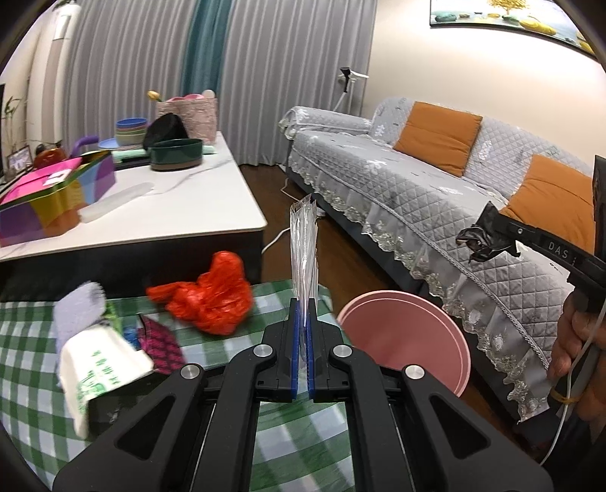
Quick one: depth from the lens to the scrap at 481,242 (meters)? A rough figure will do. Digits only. 0.19
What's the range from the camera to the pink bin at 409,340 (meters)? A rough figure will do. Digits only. 0.44
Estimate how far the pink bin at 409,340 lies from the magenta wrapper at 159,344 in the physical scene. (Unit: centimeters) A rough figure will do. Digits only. 46
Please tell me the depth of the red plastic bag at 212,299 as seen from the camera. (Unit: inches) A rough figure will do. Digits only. 9
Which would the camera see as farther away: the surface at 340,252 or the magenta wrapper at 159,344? surface at 340,252
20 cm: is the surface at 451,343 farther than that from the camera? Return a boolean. true
